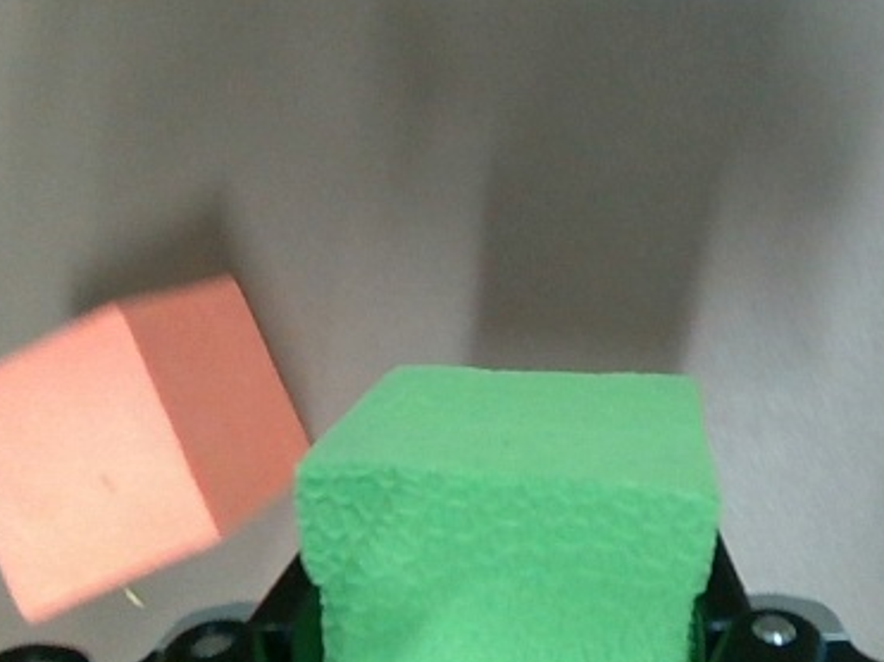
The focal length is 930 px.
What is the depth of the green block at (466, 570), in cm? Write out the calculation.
True size ≈ 5.7 cm
Endpoints: (308, 570), (706, 570)
Apparent size = 706 - 308 = 398 px
Depth = focal length · true size / apparent size = 930 · 5.7 / 398 = 13.3 cm
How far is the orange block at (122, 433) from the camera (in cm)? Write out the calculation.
True size ≈ 6.2 cm
Endpoints: (73, 325), (178, 558)
Apparent size = √((178 - 73)² + (558 - 325)²) = 256 px
Depth = focal length · true size / apparent size = 930 · 6.2 / 256 = 22.5 cm
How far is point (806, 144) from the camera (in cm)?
25.6
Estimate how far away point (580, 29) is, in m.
0.263
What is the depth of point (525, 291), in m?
0.267
